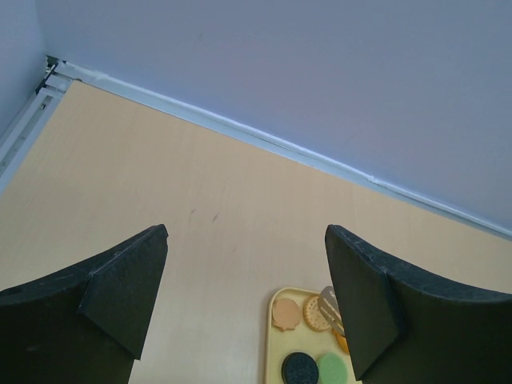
> L/R offset to the tan cookie at (315,320) from the tips (mm)?
85 millimetres to the right
> Relative to my gripper, is the tray at (310,342) on the left or the right?
right
> How much does the wrist need to advance for the fingertips to be even with the tan cookie at (315,320) (mm)?
57 millimetres
> Would the gripper still be short of the tray at (310,342) after advancing 50 millimetres in the direction it points? Reply YES or NO.
NO
